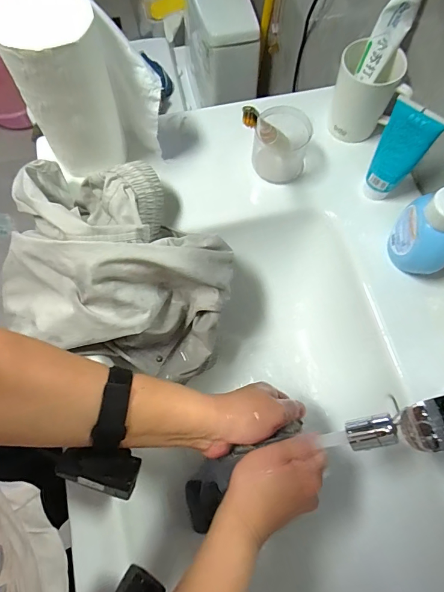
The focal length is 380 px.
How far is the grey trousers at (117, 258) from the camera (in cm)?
45.6
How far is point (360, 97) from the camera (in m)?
0.494
